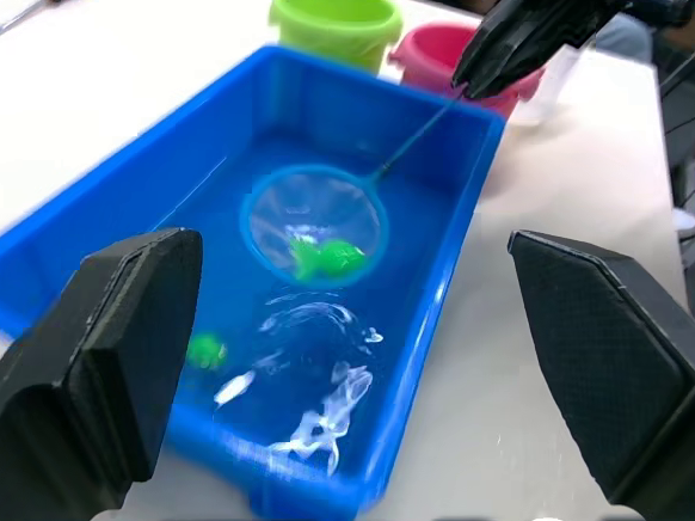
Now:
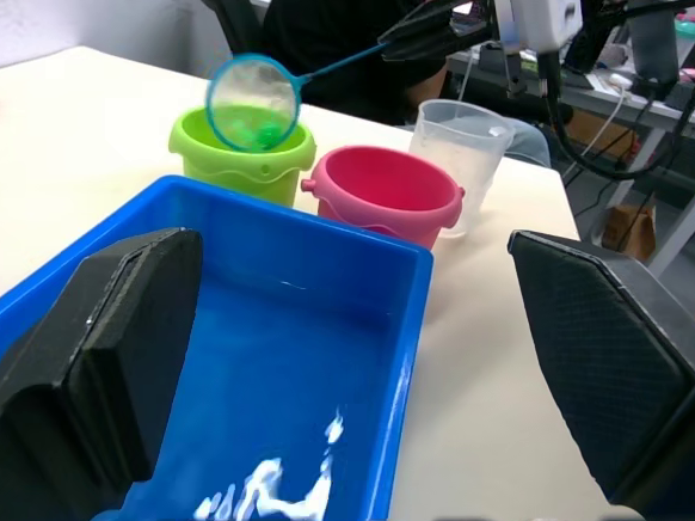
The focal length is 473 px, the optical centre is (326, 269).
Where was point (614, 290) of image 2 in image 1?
on the gripper
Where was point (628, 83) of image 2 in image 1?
out of view
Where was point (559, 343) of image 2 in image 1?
on the gripper
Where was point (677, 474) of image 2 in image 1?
on the gripper
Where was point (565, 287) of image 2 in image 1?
on the gripper
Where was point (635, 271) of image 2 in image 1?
on the gripper
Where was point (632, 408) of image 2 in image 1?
on the gripper
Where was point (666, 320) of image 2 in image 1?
on the gripper
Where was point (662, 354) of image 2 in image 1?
on the gripper
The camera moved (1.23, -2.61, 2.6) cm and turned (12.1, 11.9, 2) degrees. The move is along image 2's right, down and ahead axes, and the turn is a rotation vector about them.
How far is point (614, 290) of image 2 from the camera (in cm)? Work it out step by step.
Same point in image 1: it moves with the camera, so can't triangulate
Estimated depth ≈ 6.6 cm
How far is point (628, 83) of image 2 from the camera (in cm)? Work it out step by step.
Same point in image 1: out of view, so can't triangulate
Estimated depth ≈ 105.8 cm
